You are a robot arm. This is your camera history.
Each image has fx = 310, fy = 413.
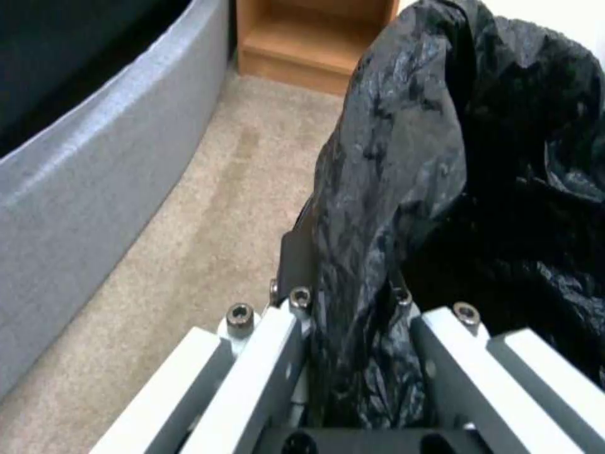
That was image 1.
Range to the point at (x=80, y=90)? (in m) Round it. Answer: 0.41 meters.
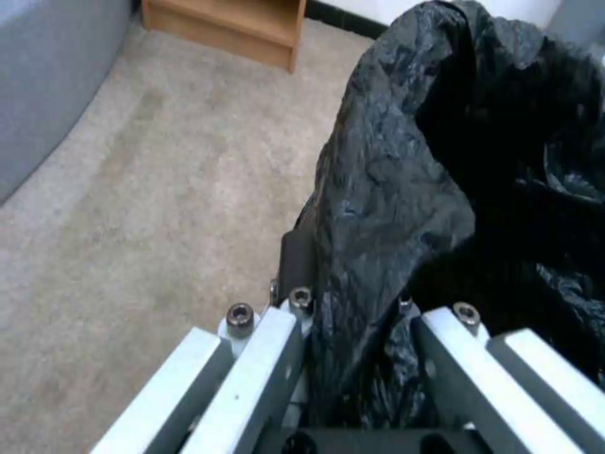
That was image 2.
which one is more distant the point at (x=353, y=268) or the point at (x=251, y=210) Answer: The point at (x=251, y=210).
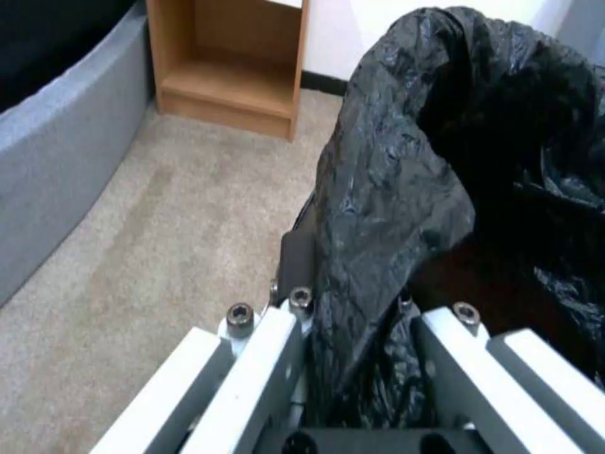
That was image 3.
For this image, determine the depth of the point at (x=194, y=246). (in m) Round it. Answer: 0.62 meters.
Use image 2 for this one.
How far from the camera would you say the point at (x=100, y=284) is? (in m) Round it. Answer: 0.43 meters.
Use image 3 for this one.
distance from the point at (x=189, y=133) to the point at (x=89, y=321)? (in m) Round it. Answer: 0.48 meters.
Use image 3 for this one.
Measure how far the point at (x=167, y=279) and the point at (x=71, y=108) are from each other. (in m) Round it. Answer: 0.28 meters.
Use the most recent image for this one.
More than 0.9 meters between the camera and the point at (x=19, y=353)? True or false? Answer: False.
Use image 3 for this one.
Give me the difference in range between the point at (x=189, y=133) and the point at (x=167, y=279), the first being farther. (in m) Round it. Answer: 0.29 meters.
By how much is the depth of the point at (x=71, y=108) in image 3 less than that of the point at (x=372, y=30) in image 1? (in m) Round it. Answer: 0.42 meters.
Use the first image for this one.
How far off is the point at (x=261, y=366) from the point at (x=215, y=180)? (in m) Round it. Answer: 0.58 meters.
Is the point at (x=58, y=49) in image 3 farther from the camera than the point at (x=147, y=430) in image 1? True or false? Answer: True.
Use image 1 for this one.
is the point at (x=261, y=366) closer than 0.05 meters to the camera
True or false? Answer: False.
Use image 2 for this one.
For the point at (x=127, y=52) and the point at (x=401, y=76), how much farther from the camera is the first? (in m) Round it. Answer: 0.60 meters.
